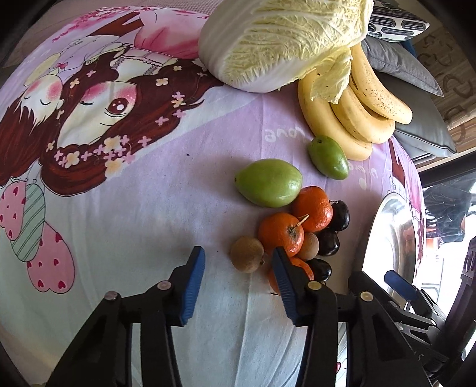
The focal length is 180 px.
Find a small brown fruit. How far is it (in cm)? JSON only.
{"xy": [247, 258], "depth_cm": 12.4}
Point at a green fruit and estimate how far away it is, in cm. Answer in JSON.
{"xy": [268, 182], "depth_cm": 12.9}
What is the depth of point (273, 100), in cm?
18.1
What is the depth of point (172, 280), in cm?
8.0
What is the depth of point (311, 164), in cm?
18.5
